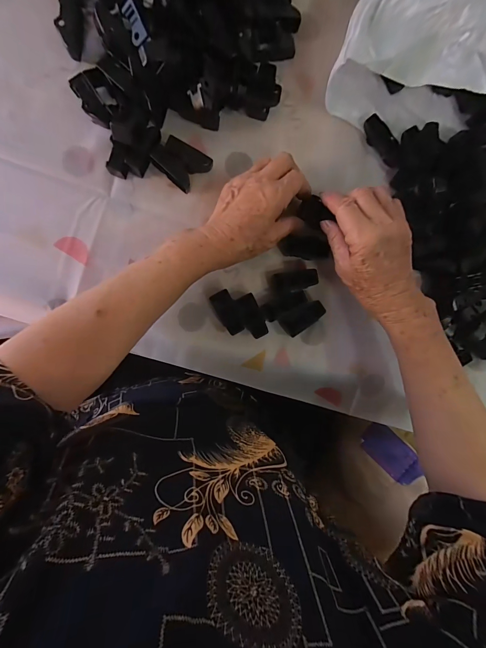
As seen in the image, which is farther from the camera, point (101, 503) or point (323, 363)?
point (323, 363)

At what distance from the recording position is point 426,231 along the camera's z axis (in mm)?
355

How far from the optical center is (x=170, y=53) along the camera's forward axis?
291mm

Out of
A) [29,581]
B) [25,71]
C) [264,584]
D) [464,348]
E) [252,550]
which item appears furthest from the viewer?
[464,348]

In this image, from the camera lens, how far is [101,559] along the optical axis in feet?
0.561

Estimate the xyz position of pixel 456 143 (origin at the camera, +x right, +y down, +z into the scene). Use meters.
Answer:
(0.249, -0.211, 0.353)

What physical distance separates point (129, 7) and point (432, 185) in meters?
0.353

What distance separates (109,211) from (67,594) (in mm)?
320

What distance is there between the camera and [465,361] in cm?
37.7

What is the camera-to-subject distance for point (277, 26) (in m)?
0.334

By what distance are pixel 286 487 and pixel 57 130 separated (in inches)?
16.90

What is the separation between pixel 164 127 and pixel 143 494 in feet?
1.163

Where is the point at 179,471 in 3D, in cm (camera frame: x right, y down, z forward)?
(-5.4, 12.5, 25.7)

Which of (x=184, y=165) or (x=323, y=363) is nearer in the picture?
(x=184, y=165)

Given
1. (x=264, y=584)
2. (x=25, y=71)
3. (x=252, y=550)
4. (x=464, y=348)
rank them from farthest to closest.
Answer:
(x=464, y=348) > (x=25, y=71) > (x=252, y=550) > (x=264, y=584)

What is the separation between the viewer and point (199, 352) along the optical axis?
0.362m

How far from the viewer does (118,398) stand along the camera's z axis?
0.393 metres

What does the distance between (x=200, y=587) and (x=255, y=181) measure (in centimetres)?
31.5

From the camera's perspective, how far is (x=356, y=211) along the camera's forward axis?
29.2 cm

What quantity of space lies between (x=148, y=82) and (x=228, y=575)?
426 mm

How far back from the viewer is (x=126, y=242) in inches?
13.30

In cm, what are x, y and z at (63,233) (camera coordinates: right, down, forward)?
(-19.3, -9.7, 32.5)

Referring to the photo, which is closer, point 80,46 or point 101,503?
point 101,503
